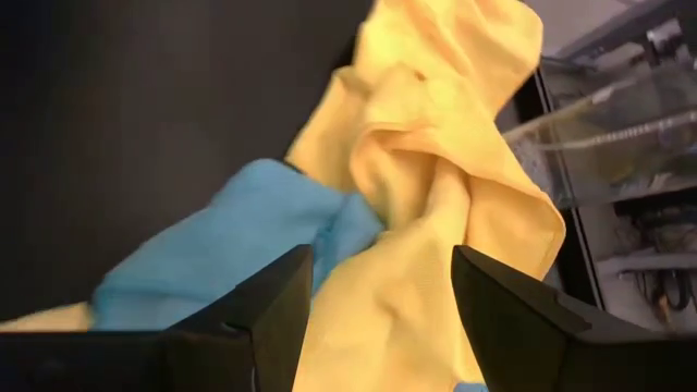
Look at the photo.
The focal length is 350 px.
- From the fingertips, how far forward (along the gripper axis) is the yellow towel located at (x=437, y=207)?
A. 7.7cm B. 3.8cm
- A. 7.7cm
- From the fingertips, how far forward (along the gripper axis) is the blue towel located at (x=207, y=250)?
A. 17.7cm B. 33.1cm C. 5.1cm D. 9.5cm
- C. 5.1cm
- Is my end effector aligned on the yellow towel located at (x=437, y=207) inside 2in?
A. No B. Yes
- B. Yes
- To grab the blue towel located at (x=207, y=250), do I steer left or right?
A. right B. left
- B. left
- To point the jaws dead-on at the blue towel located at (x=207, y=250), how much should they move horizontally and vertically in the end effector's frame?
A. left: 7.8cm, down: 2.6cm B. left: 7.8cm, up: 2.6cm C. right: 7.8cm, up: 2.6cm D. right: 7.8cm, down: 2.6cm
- A. left: 7.8cm, down: 2.6cm
